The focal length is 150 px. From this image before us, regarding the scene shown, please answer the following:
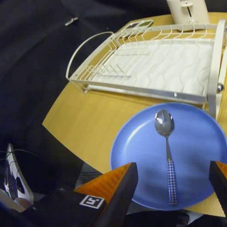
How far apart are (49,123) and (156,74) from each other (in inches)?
16.56

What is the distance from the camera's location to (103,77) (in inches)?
17.10

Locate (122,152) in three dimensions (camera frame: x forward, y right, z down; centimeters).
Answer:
(25.7, 1.3, 7.9)

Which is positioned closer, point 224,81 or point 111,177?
point 111,177

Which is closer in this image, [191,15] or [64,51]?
[191,15]

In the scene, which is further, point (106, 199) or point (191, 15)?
point (191, 15)

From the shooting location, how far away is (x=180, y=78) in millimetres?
272

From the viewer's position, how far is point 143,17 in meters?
0.681

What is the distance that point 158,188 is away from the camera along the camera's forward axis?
0.192 meters

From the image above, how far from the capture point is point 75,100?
474 mm

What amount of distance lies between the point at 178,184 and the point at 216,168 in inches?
3.78

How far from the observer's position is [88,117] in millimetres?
385

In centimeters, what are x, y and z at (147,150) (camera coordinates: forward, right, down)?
(23.8, 5.4, 7.2)

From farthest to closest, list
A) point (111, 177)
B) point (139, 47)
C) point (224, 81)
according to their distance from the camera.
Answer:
point (139, 47) > point (224, 81) > point (111, 177)

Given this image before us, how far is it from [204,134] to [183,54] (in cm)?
24.3

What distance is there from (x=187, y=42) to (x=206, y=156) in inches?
13.27

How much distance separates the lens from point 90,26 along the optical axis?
849 millimetres

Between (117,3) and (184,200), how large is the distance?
1.010 meters

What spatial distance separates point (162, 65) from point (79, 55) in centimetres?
76.0

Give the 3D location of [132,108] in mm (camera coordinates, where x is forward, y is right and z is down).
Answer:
(313, 40, -11)

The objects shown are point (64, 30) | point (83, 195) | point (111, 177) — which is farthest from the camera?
point (64, 30)

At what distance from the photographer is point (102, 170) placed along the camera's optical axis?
277mm

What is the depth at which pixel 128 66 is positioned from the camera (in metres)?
0.399
